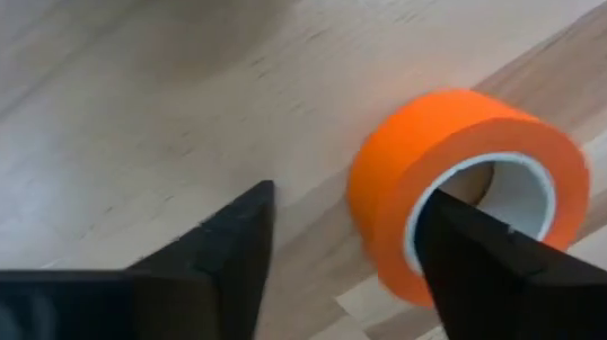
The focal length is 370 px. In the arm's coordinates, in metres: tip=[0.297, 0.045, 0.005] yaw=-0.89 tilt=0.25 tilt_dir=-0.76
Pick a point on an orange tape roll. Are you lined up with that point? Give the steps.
Orange tape roll: at (455, 131)
Spot straight below the gripper: (341, 203)
Offset right in the picture ≈ 0.020 m
Offset up in the picture ≈ 0.028 m
Picture right, in the arm's axes = (cos(yaw), sin(yaw)) = (cos(-0.89), sin(-0.89)) = (0.629, -0.777)
Picture up, in the arm's axes = (-sin(yaw), cos(yaw)) = (0.777, 0.629)
Move = offset right × picture right + offset up × picture up = 0.020 × (0.629, -0.777) + 0.028 × (0.777, 0.629) = (0.034, 0.002) m
New position = tip + move = (0.297, 0.045) + (0.034, 0.002) = (0.331, 0.047) m
Distance to move = √(0.034² + 0.002²) = 0.034 m
Lined up (within 0.02 m)? 0.034 ≥ 0.02, so no
